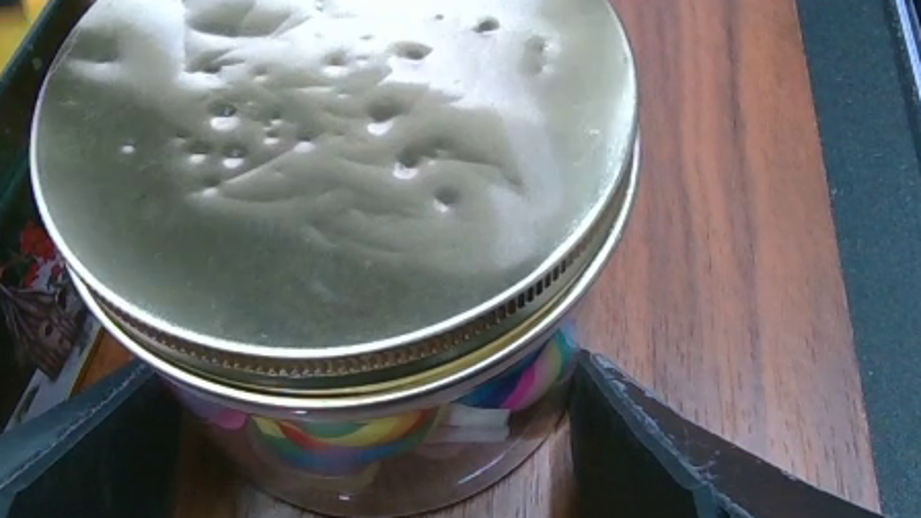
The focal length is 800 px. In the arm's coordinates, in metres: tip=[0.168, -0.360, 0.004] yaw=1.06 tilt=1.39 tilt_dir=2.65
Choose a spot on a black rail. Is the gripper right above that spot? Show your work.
Black rail: pixel (872, 153)
Where the gripper would land: (378, 375)
Offset right in the image ~ 0.116 m
Offset up in the image ~ 0.064 m
Image right, in the arm's axes = (cos(yaw), sin(yaw)) = (cos(1.06), sin(1.06)) = (0.489, 0.872)
Image up, in the arm's axes = (-sin(yaw), cos(yaw)) = (-0.872, 0.489)
Move = offset right * image right + offset up * image up = 0.116 * (0.489, 0.872) + 0.064 * (-0.872, 0.489) = (0.001, 0.132) m
Goal = tip + move = (0.168, -0.360) + (0.001, 0.132) = (0.169, -0.228) m
Distance to move = sqrt(0.001**2 + 0.132**2) = 0.132 m
Lined up (within 0.02 m)? 0.132 >= 0.02, so no
